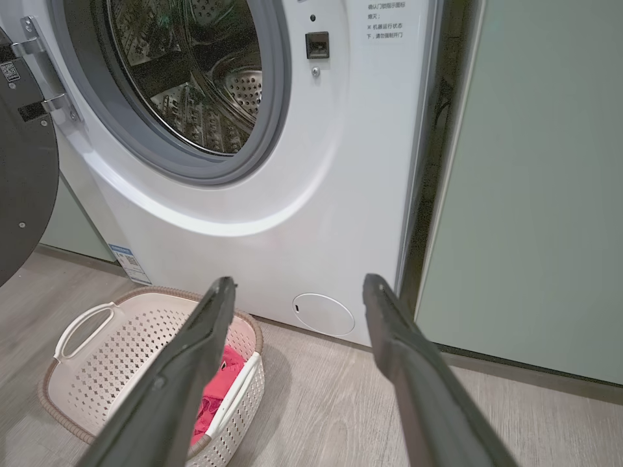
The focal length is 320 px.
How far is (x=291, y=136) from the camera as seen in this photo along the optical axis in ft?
1.230

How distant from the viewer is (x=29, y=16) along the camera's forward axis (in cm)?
38.2

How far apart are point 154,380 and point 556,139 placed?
13.47 inches

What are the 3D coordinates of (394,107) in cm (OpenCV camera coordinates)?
(7.7, -11.6, 29.8)

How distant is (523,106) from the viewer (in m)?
0.269

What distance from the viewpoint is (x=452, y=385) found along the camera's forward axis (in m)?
0.064

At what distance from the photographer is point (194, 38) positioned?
0.666 metres

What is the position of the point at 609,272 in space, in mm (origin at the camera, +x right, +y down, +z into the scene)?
(315, 42, 337)

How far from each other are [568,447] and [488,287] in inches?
11.42

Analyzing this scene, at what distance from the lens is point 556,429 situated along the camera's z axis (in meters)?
0.471

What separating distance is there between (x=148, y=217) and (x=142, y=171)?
86 millimetres

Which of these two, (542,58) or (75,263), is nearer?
(542,58)

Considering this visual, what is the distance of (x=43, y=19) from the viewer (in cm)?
38.1

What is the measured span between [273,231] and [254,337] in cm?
16.6

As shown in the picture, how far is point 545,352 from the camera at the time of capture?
1.445 ft

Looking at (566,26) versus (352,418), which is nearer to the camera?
(566,26)

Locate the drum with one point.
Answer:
[193,78]

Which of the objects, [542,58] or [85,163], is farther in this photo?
[85,163]
